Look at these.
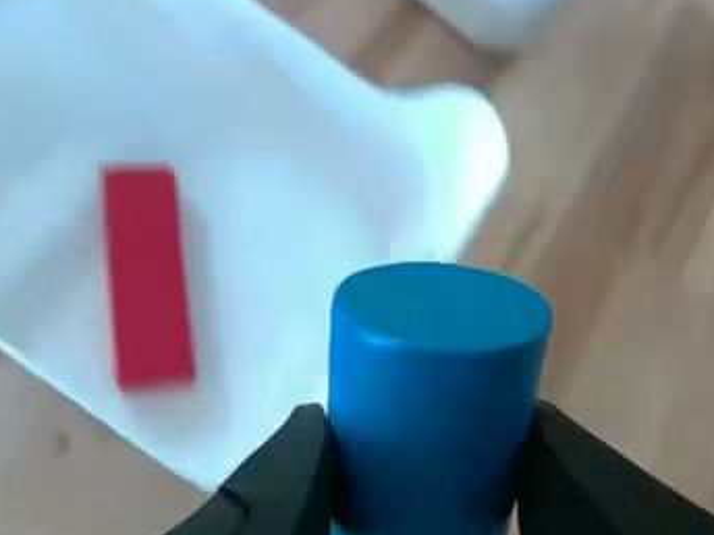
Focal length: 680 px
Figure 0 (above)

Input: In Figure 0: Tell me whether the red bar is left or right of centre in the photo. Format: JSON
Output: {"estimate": "left"}
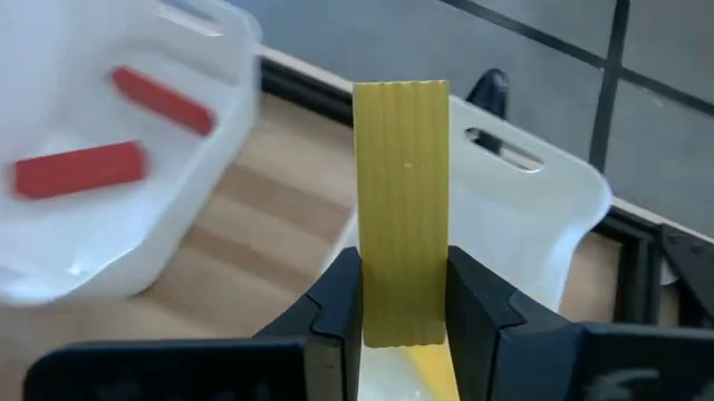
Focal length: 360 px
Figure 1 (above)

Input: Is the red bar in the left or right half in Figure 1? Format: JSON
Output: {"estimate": "left"}
